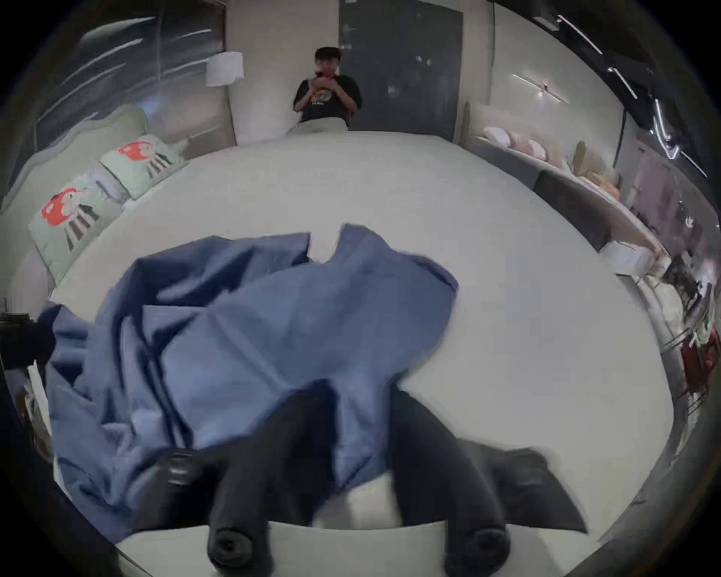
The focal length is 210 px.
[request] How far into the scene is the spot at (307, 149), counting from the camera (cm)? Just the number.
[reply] 59.3
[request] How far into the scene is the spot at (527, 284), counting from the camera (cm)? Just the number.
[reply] 18.6
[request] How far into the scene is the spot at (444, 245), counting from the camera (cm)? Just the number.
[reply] 22.3
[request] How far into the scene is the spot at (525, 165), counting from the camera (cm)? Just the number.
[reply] 120.3
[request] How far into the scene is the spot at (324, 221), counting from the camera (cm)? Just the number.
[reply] 25.2
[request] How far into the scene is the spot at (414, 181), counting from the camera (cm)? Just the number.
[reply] 36.5
